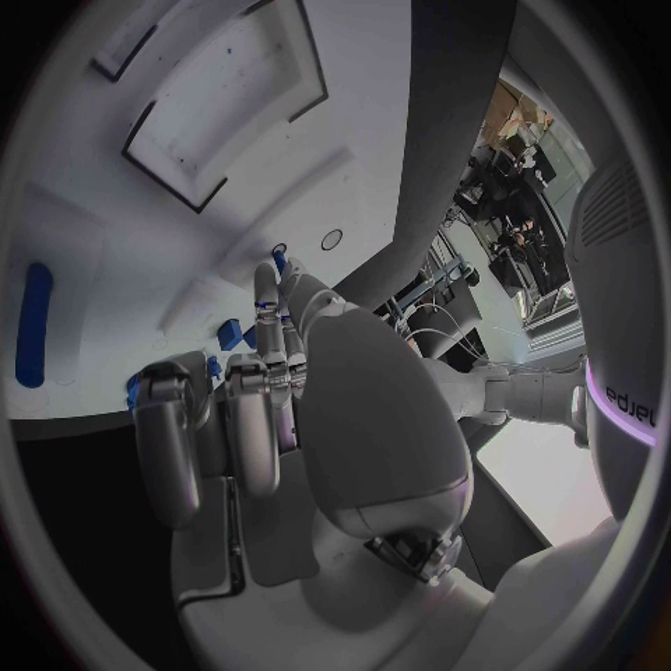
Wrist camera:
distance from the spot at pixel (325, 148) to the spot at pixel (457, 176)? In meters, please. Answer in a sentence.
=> distance from the spot at pixel (325, 148) to the spot at pixel (457, 176) is roughly 0.228 meters
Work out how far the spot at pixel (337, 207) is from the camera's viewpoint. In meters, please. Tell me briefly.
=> The spot at pixel (337, 207) sits 0.133 meters from the camera.
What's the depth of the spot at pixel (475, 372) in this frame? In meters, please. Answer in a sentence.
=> The distance from the camera to the spot at pixel (475, 372) comes out to 0.351 meters.
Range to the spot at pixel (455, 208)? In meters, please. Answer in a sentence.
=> The spot at pixel (455, 208) appears at a camera distance of 2.127 meters.
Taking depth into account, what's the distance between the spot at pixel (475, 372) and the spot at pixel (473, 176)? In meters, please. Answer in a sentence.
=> distance from the spot at pixel (475, 372) to the spot at pixel (473, 176) is roughly 2.729 meters
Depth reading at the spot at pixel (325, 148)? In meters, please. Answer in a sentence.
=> In camera coordinates, the spot at pixel (325, 148) has a depth of 0.088 meters.
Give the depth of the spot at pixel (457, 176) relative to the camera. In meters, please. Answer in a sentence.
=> Measured from the camera, the spot at pixel (457, 176) is 0.192 meters away.
